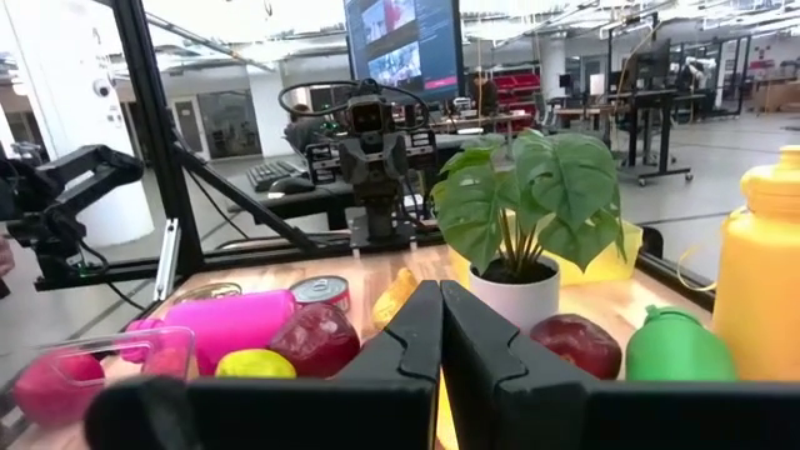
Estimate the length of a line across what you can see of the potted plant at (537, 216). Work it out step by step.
Real size ≈ 13.7 cm
Opposite edges: (463, 255), (615, 177)
Apparent size = √((615 − 463)² + (255 − 177)²) = 171 px
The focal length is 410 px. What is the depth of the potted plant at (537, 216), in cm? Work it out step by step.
Depth = focal length × real size ÷ apparent size = 410 × 13.7 ÷ 171 = 32.8 cm
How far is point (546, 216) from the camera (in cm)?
32.0
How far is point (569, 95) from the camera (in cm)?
561.7
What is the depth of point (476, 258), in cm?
34.5
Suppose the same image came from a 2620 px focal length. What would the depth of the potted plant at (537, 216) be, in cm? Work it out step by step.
Depth = focal length × real size ÷ apparent size = 2620 × 13.7 ÷ 171 = 209.9 cm
